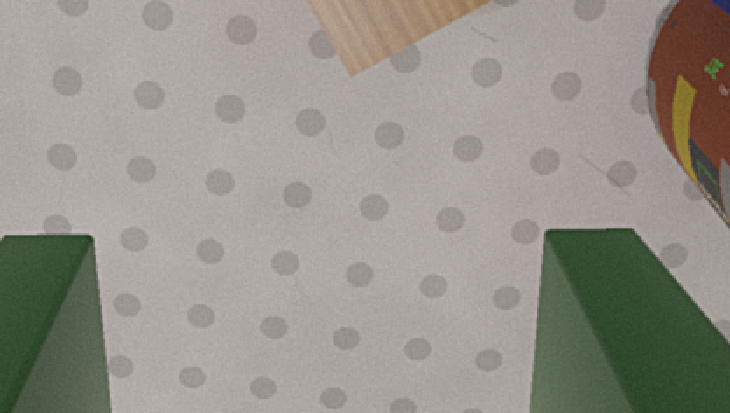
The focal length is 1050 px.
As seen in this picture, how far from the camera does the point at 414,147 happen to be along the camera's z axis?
281 millimetres

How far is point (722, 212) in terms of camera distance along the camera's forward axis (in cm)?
22.8

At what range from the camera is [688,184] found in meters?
0.287

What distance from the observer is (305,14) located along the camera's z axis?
265mm

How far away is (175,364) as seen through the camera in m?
0.307

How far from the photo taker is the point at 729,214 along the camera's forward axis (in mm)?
220
